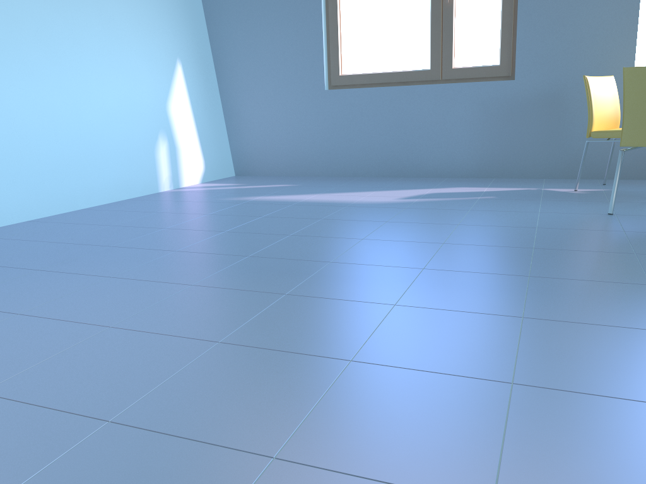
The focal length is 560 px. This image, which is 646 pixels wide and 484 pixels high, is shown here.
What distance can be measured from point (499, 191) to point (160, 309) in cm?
260

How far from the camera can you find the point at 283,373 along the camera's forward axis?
48.7 inches

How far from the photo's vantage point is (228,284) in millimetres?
1891

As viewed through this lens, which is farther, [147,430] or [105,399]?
[105,399]

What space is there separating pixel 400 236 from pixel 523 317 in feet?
3.38

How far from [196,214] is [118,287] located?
4.42 ft

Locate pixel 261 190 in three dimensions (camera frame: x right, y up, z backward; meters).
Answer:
(-0.45, 0.38, -4.08)

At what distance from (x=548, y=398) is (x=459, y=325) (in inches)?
15.5

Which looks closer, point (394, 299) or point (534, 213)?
point (394, 299)

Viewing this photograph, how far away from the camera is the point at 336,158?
4.68 metres

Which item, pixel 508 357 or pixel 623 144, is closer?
pixel 508 357

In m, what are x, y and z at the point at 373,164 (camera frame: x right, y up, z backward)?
(0.41, 0.64, -4.58)

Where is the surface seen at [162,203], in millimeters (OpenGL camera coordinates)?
(-1049, 249, -3655)

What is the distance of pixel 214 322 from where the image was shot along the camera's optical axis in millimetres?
1555

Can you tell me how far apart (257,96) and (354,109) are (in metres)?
0.90

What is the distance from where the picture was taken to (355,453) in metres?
0.94

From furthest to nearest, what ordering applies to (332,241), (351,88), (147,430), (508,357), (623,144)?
(351,88), (623,144), (332,241), (508,357), (147,430)

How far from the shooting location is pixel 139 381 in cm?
123

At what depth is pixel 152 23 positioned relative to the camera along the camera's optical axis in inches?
166

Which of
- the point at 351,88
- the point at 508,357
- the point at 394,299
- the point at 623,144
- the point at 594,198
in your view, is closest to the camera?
the point at 508,357

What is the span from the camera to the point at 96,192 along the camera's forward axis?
12.0 ft

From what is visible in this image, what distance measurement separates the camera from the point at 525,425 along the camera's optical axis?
1002 mm

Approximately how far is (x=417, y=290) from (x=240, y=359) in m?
0.67
